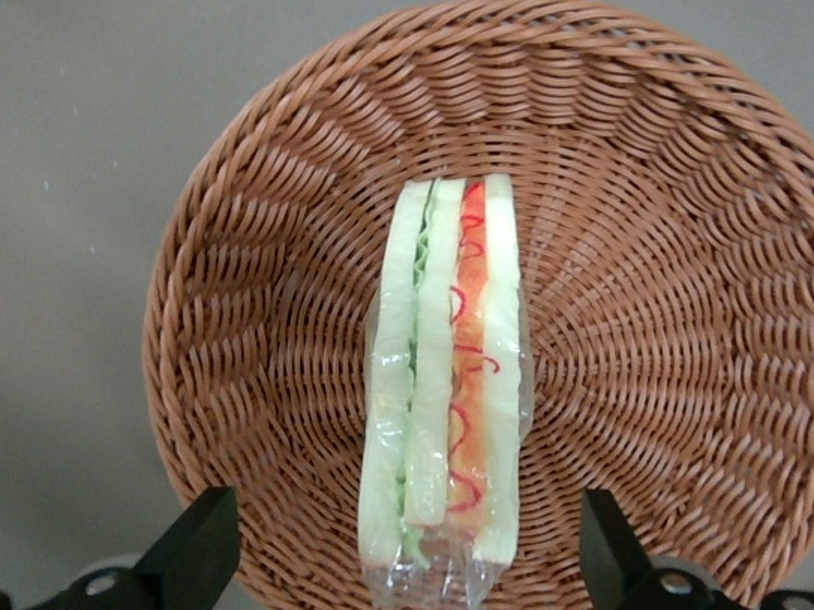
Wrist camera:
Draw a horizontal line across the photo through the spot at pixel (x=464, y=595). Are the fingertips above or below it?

above

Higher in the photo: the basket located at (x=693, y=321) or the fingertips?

the basket located at (x=693, y=321)

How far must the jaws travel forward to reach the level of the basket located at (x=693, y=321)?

11.0 centimetres

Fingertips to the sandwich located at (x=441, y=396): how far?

3.3 centimetres

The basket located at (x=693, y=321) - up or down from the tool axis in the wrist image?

up

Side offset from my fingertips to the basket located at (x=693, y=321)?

12.2 centimetres right

